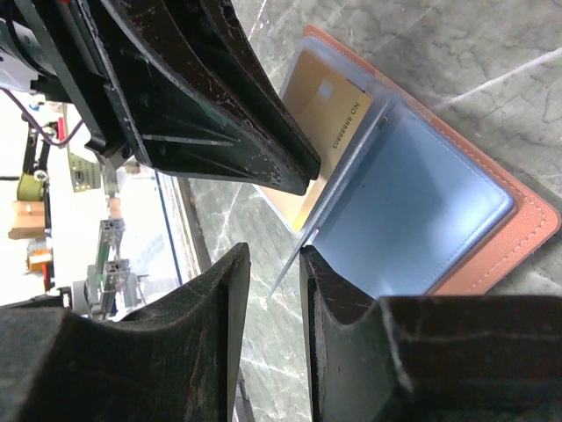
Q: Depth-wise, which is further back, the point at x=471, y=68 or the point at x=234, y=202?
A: point at x=234, y=202
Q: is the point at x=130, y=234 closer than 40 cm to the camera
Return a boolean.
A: false
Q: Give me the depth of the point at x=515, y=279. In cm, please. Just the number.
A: 11.7
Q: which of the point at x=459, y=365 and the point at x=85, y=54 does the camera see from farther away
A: point at x=85, y=54
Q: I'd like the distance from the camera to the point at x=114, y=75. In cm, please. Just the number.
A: 13.4
